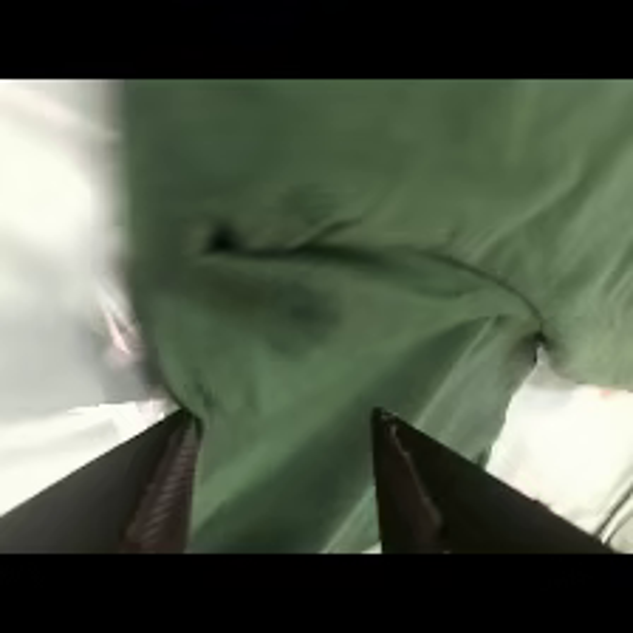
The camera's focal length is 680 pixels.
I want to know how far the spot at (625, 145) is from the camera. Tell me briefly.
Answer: About 9.2 inches.
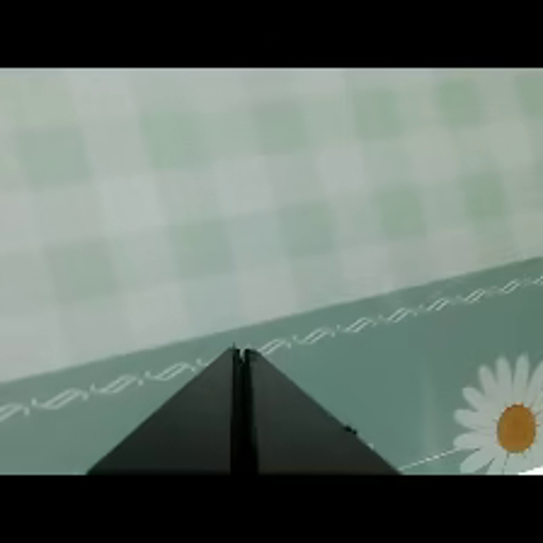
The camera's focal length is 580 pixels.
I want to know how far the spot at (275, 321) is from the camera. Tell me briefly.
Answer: About 15.5 inches.
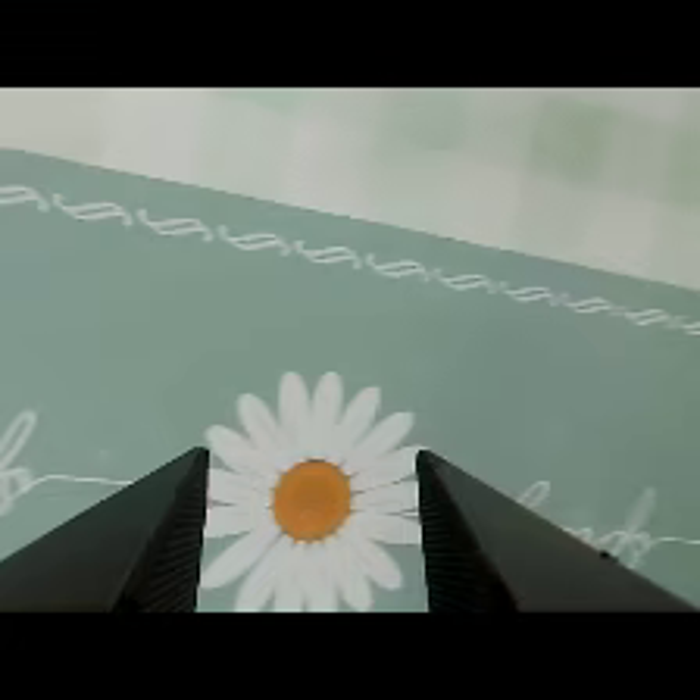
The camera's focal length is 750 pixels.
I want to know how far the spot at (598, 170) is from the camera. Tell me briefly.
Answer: About 14.5 inches.
